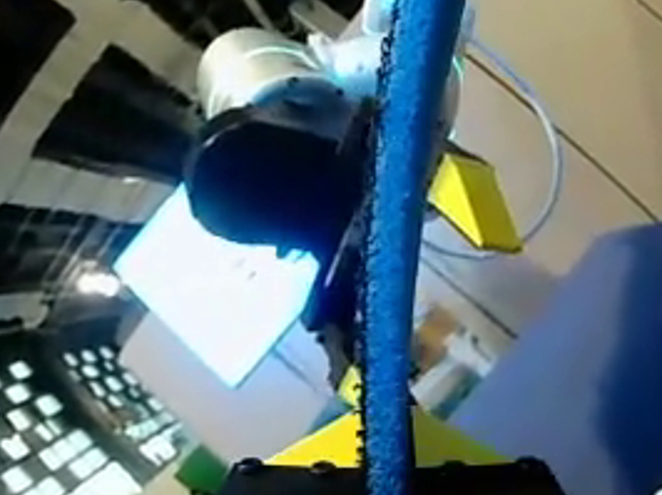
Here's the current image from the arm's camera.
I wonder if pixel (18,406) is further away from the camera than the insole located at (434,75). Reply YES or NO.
YES.
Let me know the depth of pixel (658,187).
2.03 m.
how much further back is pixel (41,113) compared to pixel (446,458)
6.12 m.
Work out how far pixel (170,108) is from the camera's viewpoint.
7.80 m.
